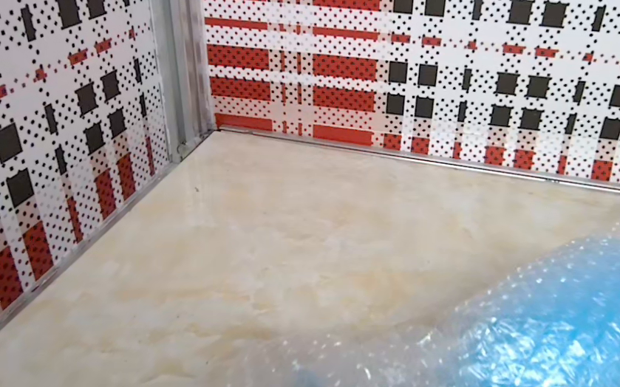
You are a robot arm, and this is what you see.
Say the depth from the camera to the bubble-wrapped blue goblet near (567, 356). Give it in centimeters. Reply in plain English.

Relative to the camera, the bubble-wrapped blue goblet near (567, 356) sits at a depth of 19.8 centimeters.

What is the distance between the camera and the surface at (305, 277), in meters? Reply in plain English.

Seen from the camera, the surface at (305, 277) lies at a depth of 0.350 meters.

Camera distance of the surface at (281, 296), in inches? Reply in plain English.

The surface at (281, 296) lies at roughly 13.2 inches from the camera.

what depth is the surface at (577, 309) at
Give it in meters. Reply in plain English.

From the lens, the surface at (577, 309) is about 0.210 meters away.

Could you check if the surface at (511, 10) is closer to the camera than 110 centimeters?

yep

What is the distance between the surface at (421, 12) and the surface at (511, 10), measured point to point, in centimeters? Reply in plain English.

The 3D distance between the surface at (421, 12) and the surface at (511, 10) comes to 8.4 centimeters.

